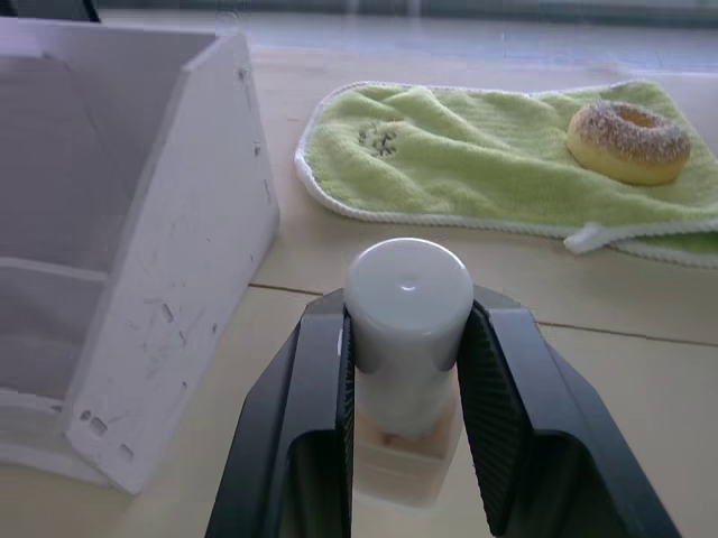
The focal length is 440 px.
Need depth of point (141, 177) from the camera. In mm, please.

167 millimeters.

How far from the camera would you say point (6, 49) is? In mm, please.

219 millimeters.

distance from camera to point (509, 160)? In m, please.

0.324 meters.

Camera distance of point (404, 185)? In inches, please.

12.6 inches.

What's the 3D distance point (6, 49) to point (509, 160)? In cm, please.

31.0 centimeters.

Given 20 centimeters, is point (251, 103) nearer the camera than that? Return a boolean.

False

